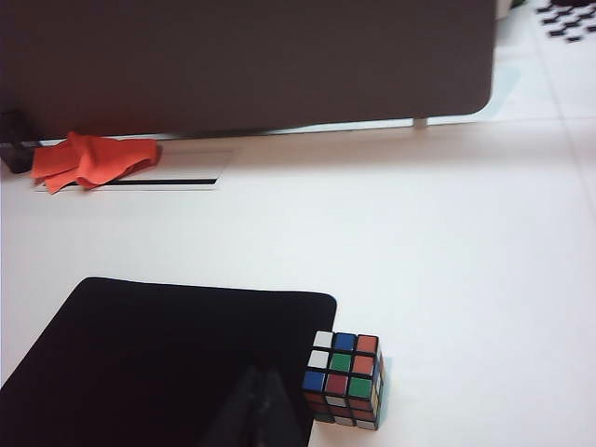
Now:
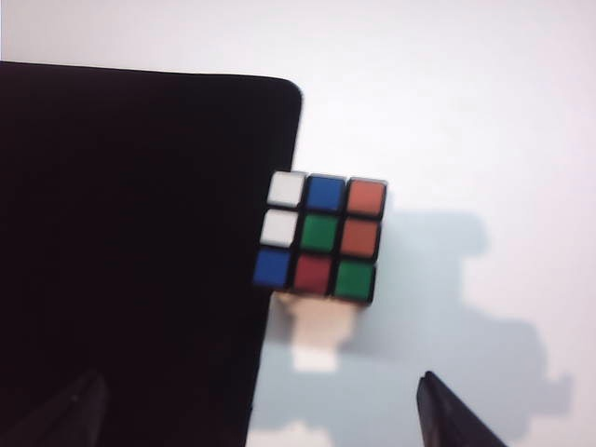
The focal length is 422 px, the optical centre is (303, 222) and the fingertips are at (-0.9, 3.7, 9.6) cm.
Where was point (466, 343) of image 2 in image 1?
out of view
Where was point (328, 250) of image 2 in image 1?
[346, 370]
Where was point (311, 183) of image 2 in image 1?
[337, 336]
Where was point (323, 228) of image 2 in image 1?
[343, 359]
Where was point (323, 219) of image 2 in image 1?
[343, 354]
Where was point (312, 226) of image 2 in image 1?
[337, 358]
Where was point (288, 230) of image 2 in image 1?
[323, 360]
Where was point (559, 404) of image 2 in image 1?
out of view
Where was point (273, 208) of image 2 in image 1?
[315, 349]
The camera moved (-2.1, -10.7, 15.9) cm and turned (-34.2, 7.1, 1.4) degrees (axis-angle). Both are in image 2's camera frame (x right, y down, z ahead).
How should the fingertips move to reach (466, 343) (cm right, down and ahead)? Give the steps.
In image 1: out of view, so can't triangulate
Depth by eye ≈ 23.3 cm
Right of the camera = (x - centre x) × depth / focal length = (466 - 303) × 23.3 / 422 = 9.0 cm
Down from the camera = (y - centre y) × depth / focal length = (343 - 222) × 23.3 / 422 = 6.7 cm
From the fingertips = (right, down, depth) - fingertips = (9.0, 6.7, 23.3) - (-0.9, 3.7, 9.6) = (9.9, 3.0, 13.7) cm
Between the fingers? no
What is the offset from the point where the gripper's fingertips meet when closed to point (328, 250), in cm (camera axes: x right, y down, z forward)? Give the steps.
In image 1: (346, 370)
Lens distortion: small
Corrected for the turn = (346, 370) rotated by (34.2, -7.1, -1.4) degrees = (292, 109)
Disparity in y = 109 - 250 = -141 px
Pixels from centre = 109 - 222 = -113 px
Depth = (focal length × move down - pixels from centre × move ahead) / disparity = (422 × (-10.7) - (-113) × 15.9) / (-141) = (-4515.4 - (-1796.7)) / (-141) = -2718.7 / (-141) = 19.3 cm
Right of the camera = (x - centre x) × depth / focal length = (328 - 303) × 19.3 / 422 = 1.1 cm
Down from the camera = (y - centre y) × depth / focal length = (250 - 222) × 19.3 / 422 = 1.3 cm
From the fingertips = (right, down, depth) - fingertips = (1.1, 1.3, 19.3) - (-0.9, 3.7, 9.6) = (2.0, -2.4, 9.7) cm
Between the fingers? no
